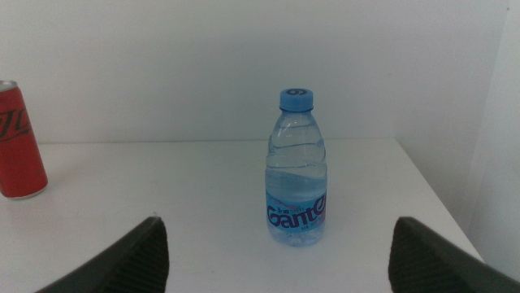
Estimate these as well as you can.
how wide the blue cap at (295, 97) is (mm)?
30

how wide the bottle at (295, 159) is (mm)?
61

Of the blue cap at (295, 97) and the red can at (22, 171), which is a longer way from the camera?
red can

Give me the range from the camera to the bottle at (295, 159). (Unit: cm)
35.4

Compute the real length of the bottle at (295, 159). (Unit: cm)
16.3

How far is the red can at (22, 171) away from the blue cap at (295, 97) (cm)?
37.7

